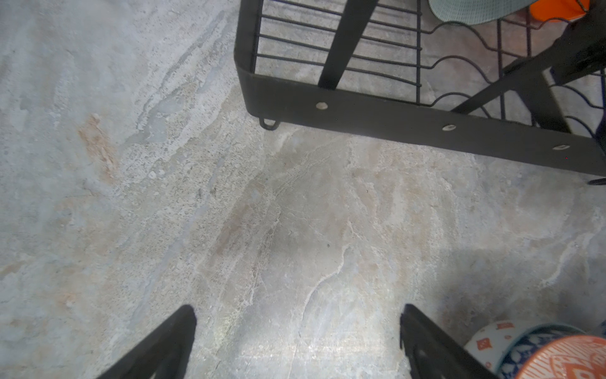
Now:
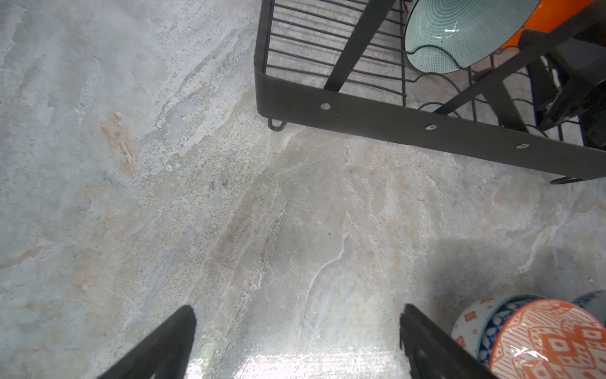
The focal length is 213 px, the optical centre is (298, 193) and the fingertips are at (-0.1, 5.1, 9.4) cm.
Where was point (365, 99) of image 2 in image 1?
[369, 96]
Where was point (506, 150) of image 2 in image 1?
[538, 151]
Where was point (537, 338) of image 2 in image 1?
[560, 367]
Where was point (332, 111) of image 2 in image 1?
[330, 111]
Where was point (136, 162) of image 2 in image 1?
[117, 169]
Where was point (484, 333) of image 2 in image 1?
[500, 369]
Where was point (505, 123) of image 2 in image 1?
[542, 122]
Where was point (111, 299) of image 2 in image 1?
[97, 316]
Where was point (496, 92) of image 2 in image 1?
[531, 86]
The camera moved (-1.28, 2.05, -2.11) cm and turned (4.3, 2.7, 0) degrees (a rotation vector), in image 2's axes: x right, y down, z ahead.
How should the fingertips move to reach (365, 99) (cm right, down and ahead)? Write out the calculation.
Same point in image 1: (369, 96)
Lens distortion: small, but non-square pixels can throw off triangulation
Estimated depth: about 16.1 cm
Right of the camera: about 5.1 cm
Down from the camera: about -6.7 cm
From the fingertips = (right, down, depth) - fingertips = (5.1, -6.7, 16.1) - (-0.1, 5.1, 9.4) = (5.2, -11.8, 6.7) cm
Would closing now pinch that exact spot? no
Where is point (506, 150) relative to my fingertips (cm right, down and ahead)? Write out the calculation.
Same point in image 1: (538, 151)
Lens distortion: small
Corrected for the turn = (538, 151) rotated by (-4.3, -2.7, 0) degrees = (514, 169)
Parallax in y = 169 - 150 = 19 px
Pixels from centre = 169 - 193 = -24 px
Depth = (focal length * move down - pixels from centre * move ahead) / parallax = (213 * 2.05 - (-24) * (-2.11)) / 19 = (436.65 - 50.64) / 19 = 386.01 / 19 = 20.3 cm
Right of the camera: about 19.9 cm
Down from the camera: about -3.9 cm
From the fingertips = (right, down, depth) - fingertips = (19.9, -3.9, 20.3) - (-0.1, 5.1, 9.4) = (20.0, -9.0, 10.9) cm
Would closing now pinch that exact spot? no
